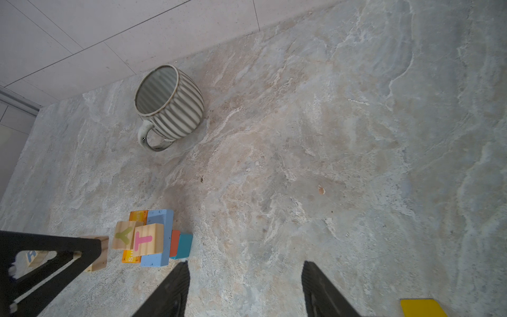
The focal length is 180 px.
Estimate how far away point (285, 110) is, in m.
0.277
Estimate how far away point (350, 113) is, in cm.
24.3
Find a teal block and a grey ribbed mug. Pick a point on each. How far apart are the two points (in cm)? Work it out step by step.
Teal block: at (184, 246), depth ~ 24.7 cm
Grey ribbed mug: at (170, 107), depth ~ 25.4 cm
Offset across the image ~ 18.3 cm
Depth offset = 25.4 - 24.7 = 0.7 cm
Distance = sqrt(offset across the image**2 + depth offset**2) = sqrt(18.3**2 + 0.7**2) = 18.3 cm
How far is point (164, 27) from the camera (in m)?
0.369
